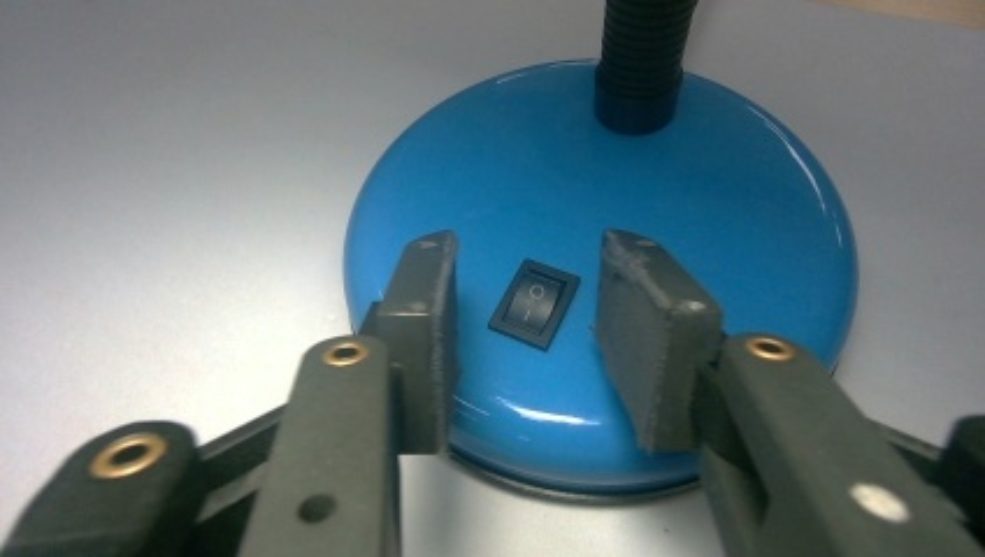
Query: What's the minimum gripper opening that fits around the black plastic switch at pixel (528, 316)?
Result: 0.6in
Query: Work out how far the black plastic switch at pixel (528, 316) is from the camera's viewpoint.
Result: 4.7in
